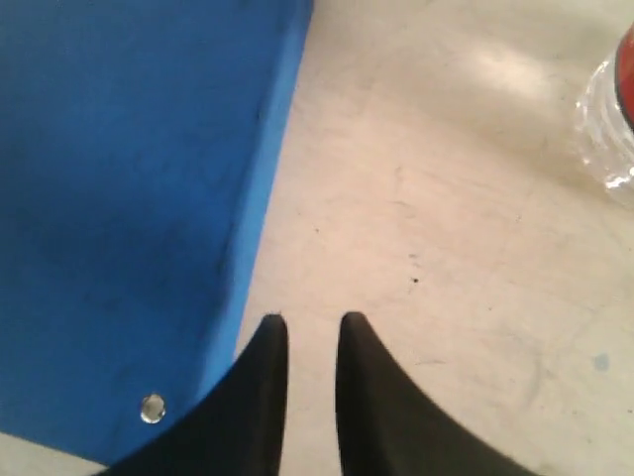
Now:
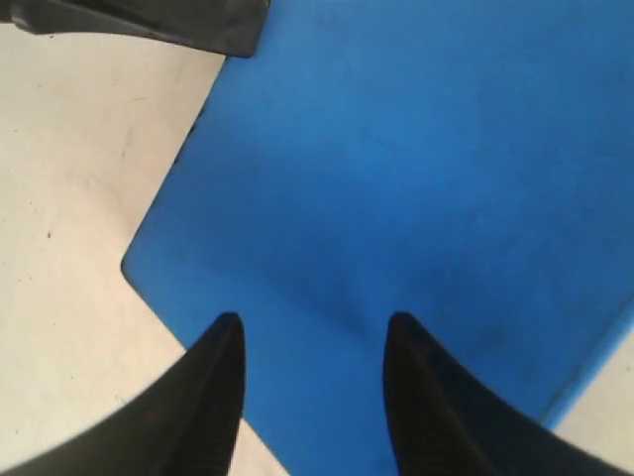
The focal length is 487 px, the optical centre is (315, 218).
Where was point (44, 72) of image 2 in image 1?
out of view
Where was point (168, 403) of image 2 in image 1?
on the gripper
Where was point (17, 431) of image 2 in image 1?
out of view
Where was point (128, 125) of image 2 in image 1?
out of view
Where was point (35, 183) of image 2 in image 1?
out of view
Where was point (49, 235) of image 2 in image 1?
out of view
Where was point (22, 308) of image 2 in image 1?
out of view
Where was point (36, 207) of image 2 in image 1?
out of view
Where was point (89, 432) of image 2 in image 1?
on the gripper
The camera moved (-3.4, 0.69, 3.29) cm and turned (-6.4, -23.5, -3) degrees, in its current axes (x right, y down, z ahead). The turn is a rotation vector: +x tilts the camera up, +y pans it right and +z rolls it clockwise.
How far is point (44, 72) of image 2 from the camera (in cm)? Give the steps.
In image 1: out of view, so can't triangulate
Depth ≈ 30.1 cm
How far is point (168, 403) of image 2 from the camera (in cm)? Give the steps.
In image 1: it moves with the camera, so can't triangulate
Depth ≈ 7.7 cm
